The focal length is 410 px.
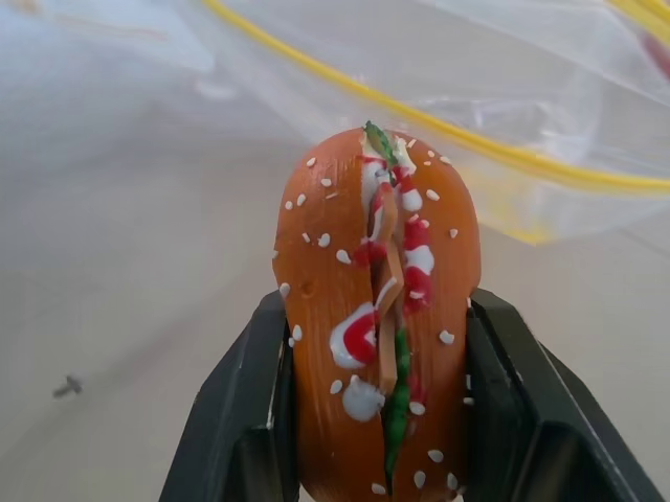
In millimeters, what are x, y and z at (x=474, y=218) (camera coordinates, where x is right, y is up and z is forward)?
(28, 6, 78)

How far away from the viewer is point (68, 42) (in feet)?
0.76

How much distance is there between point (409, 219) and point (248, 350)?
1.33 inches

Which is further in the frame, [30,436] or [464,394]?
[30,436]

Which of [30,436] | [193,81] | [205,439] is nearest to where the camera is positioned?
[205,439]

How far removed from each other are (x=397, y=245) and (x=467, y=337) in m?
0.02

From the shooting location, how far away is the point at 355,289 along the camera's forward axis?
0.06 m

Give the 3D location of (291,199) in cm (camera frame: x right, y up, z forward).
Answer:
(-0.7, 0.9, 7.5)

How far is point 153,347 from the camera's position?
0.436 ft

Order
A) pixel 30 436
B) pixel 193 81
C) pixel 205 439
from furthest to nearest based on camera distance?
1. pixel 193 81
2. pixel 30 436
3. pixel 205 439

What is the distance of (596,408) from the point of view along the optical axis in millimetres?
58

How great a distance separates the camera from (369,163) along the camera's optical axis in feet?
0.24

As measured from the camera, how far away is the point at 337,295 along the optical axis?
0.209 ft

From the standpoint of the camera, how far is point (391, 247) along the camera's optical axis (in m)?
0.07

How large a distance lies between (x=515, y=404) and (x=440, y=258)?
0.079 ft

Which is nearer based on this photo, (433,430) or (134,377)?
(433,430)

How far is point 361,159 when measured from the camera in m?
0.07

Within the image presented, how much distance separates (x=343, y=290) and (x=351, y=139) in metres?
0.03

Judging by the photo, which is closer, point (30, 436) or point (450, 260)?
point (450, 260)

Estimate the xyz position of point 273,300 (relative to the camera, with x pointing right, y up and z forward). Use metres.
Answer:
(-0.010, -0.009, 0.076)

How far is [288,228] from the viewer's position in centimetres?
7.2

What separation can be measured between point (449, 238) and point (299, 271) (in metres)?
0.03
